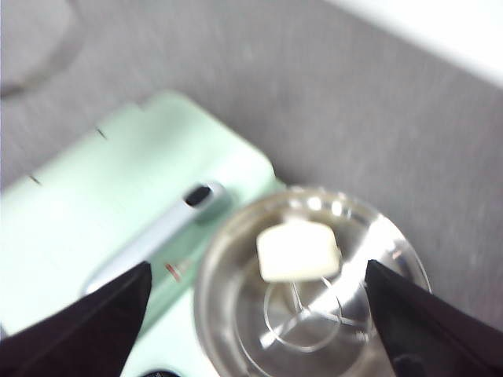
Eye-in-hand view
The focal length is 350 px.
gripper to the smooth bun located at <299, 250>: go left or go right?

Looks like right.

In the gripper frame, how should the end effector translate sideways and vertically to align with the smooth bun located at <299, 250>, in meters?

It's 0.029 m right and 0.064 m down.

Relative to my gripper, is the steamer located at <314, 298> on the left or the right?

Right.

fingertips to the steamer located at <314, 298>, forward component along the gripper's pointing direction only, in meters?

0.125 m or so.

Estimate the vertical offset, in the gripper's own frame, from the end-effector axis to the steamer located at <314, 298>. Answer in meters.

Move the gripper 0.111 m down.

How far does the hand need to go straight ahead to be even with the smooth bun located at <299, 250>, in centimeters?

That'd be 12.0 cm.

